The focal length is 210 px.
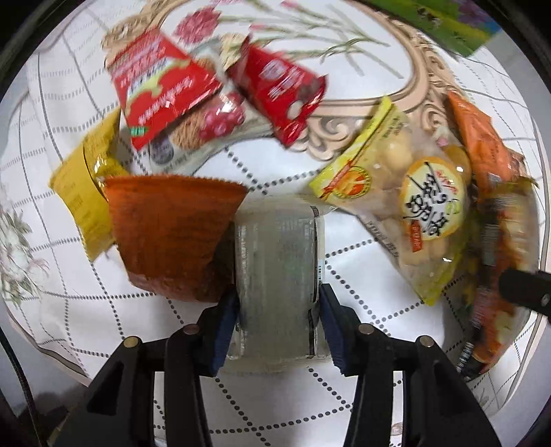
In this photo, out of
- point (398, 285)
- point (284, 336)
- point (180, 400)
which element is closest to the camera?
point (180, 400)

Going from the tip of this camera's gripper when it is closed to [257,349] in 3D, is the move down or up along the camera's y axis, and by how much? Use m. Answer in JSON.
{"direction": "down", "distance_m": 0.025}

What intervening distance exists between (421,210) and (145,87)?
210 millimetres

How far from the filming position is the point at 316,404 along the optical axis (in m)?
0.116

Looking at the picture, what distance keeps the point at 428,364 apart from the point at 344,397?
0.104 metres

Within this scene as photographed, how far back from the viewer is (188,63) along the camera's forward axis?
0.335 feet

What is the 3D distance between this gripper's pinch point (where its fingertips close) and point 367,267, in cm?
6.2

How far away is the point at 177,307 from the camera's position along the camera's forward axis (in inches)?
5.04

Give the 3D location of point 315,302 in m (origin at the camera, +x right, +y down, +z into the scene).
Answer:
(0.020, 0.034, 0.100)

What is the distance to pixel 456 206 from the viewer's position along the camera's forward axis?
0.354 ft

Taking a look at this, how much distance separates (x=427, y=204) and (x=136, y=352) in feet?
0.561

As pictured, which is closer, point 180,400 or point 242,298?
point 180,400

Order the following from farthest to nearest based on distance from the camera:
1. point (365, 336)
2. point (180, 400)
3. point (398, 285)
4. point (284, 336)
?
point (398, 285), point (284, 336), point (365, 336), point (180, 400)

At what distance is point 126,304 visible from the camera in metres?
0.129

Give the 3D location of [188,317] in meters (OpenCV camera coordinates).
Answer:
(-0.060, 0.058, 0.128)

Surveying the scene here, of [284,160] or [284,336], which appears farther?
[284,160]

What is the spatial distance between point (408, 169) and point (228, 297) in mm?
131

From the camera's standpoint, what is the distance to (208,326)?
0.246 feet

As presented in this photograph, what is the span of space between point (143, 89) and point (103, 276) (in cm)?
15.1

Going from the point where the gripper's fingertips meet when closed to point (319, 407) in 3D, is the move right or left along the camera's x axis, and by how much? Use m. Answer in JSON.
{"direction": "right", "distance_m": 0.032}

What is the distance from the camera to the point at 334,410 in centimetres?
11.4

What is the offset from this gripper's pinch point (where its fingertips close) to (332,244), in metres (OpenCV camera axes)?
(0.036, -0.027, 0.003)

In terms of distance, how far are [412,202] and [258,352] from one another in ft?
0.420

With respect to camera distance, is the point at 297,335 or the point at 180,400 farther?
the point at 297,335

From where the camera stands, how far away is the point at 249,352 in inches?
3.85

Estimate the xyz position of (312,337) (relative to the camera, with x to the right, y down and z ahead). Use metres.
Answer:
(0.018, 0.054, 0.099)

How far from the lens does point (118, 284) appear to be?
0.430 ft
